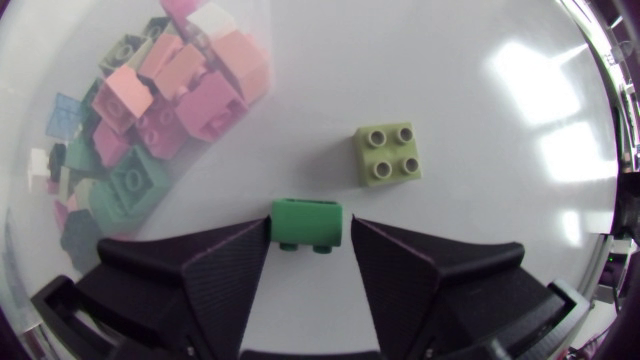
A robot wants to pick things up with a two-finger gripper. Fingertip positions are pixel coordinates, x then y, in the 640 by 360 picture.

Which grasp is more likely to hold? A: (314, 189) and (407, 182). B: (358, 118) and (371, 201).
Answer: B

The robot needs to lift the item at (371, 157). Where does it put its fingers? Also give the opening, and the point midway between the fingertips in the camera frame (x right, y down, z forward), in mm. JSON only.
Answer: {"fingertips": [[337, 163], [424, 151]], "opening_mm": 54, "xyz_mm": [42, -4, 125]}

